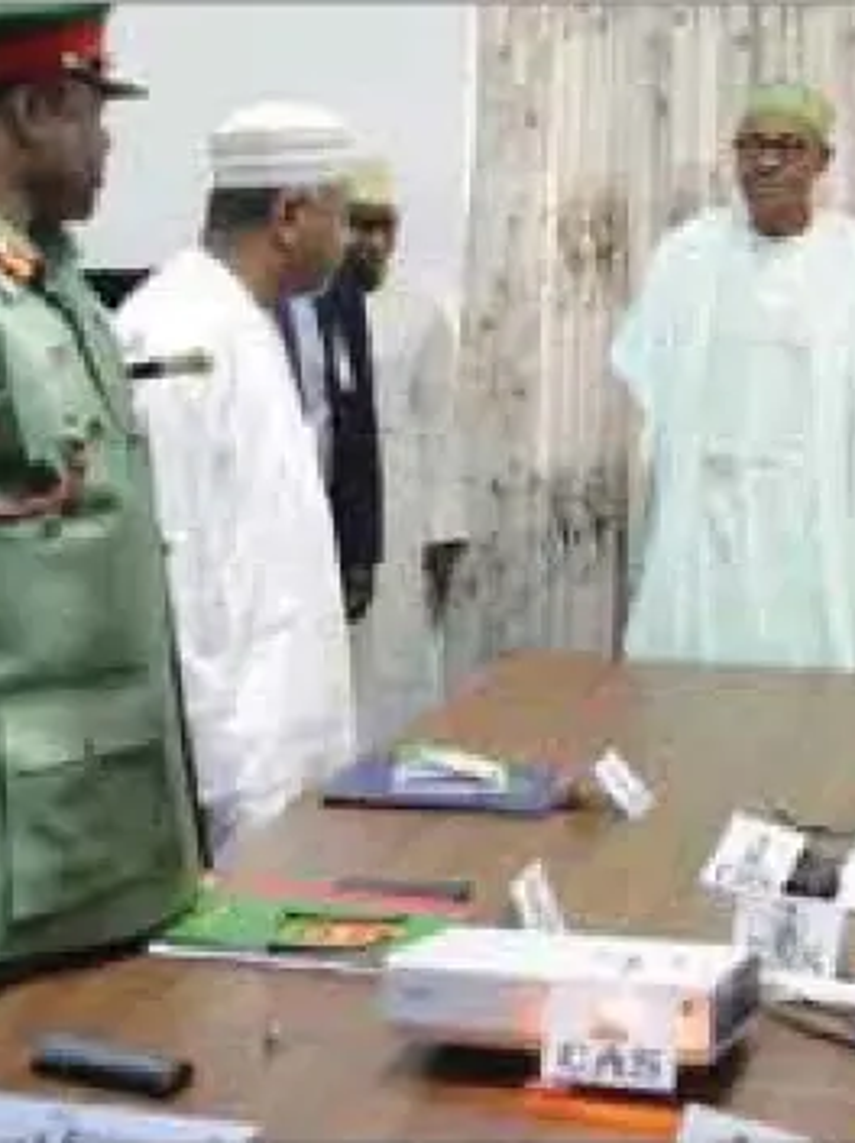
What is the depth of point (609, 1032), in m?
1.684
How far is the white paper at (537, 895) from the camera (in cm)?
200.2
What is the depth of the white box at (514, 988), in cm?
172.1
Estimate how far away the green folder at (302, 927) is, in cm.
204.9
